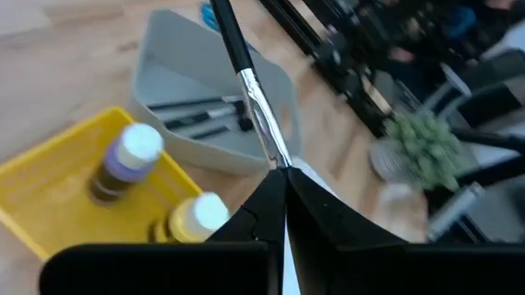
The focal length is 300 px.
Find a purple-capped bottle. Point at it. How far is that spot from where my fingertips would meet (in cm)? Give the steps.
Where the fingertips would meet: at (287, 184), depth ≈ 11.0 cm
Purple-capped bottle: at (132, 155), depth ≈ 19.8 cm
Ahead = object depth − fingertip depth = 19.8 − 11.0 = 8.8 cm
Right of the fingertips ≈ -9.5 cm
Down from the fingertips ≈ -0.4 cm
Total distance = √(ahead² + right² + down²) = √(8.8² + (-9.5)² + (-0.4)²) = 13.0 cm
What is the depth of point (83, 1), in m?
0.356
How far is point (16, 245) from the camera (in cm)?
21.6
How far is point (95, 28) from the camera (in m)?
0.348
